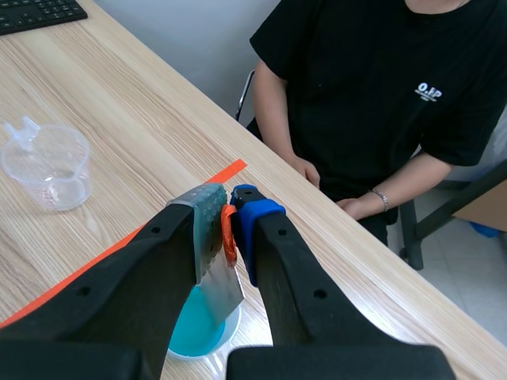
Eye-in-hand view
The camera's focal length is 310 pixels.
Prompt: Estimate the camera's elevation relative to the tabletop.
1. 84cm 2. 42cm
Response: 2

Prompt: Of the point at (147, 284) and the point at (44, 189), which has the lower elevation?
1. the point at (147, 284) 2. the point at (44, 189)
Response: 2

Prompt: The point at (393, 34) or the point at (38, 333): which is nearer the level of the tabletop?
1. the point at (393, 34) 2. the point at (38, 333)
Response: 1

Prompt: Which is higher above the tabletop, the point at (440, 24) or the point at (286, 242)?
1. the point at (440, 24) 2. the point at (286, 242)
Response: 2

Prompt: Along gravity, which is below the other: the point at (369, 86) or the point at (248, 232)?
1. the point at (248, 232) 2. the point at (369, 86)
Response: 2

